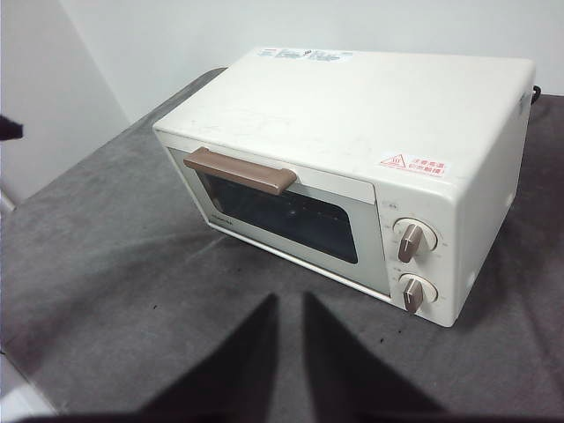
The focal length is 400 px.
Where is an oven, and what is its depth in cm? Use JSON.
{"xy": [352, 168], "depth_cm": 32.5}
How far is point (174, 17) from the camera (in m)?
1.03
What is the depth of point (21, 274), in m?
0.66
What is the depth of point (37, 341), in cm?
54.5
